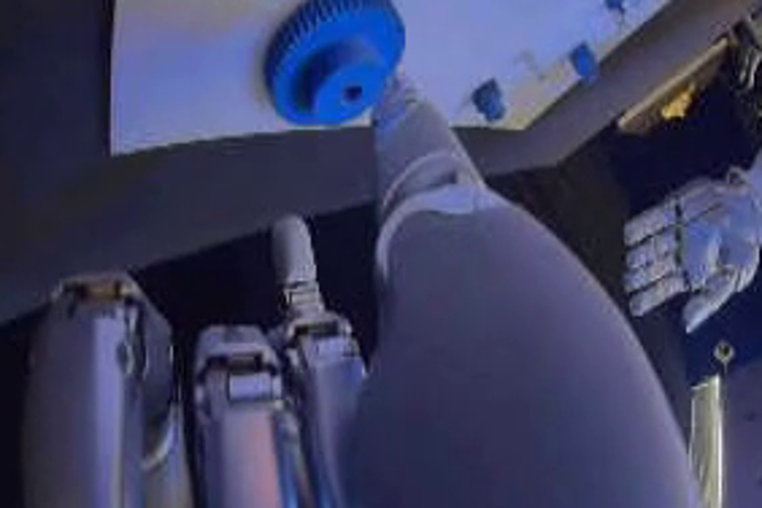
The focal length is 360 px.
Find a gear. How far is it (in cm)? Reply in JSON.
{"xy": [333, 55], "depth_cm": 12.4}
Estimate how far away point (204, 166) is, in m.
0.168
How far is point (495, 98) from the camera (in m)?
0.241
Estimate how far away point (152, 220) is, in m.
0.176
